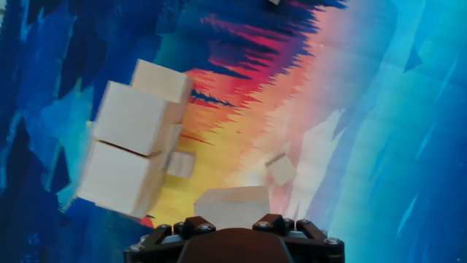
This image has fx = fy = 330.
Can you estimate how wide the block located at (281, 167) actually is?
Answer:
About 2.9 cm
